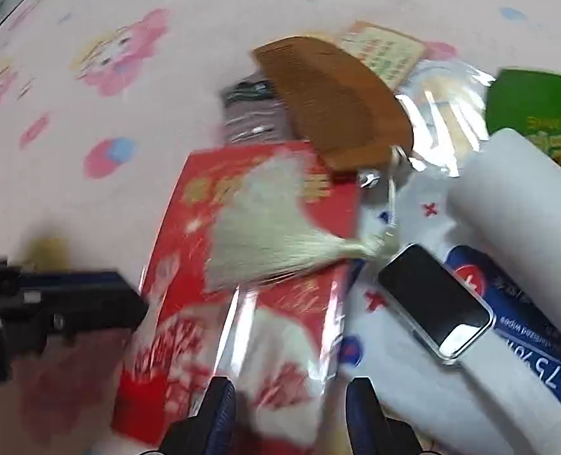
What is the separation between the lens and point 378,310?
13.2cm

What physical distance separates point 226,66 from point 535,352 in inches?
8.34

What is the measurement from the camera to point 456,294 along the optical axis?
120mm

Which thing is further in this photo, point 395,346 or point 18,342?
point 395,346

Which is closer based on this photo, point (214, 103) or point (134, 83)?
point (214, 103)

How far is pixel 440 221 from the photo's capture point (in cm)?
14.4

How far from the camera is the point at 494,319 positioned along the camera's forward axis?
0.120 m

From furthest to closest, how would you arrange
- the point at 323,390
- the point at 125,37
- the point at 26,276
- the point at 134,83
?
the point at 125,37
the point at 134,83
the point at 26,276
the point at 323,390

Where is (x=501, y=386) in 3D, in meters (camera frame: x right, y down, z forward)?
(0.069, 0.047, 0.100)

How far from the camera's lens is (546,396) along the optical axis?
91 mm

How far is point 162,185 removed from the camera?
19.0 cm

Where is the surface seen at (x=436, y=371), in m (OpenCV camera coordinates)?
(0.053, 0.047, 0.118)

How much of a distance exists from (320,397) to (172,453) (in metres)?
0.059

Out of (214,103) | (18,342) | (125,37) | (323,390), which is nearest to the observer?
(18,342)

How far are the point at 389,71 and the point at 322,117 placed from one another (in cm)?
5.1

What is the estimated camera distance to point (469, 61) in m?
0.179

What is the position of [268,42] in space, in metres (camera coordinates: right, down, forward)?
(-0.008, -0.113, 0.219)

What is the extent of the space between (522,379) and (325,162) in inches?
4.27

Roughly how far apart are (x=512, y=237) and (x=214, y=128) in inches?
5.88

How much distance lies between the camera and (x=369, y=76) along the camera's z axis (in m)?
0.175

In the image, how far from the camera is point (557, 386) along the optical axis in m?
0.102

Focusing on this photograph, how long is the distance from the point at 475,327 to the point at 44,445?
200 mm

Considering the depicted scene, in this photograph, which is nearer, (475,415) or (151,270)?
(475,415)
